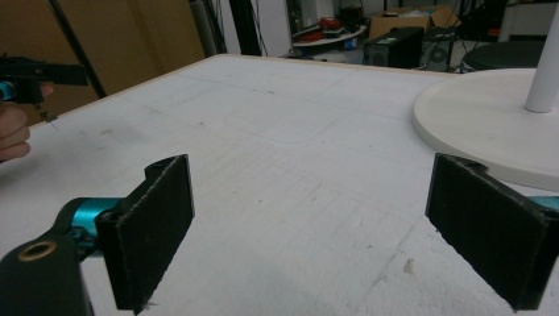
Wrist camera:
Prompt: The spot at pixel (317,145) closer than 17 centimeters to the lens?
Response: Nope.

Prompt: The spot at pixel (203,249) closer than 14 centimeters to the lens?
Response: Nope.

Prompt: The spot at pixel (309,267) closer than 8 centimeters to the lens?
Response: Nope.

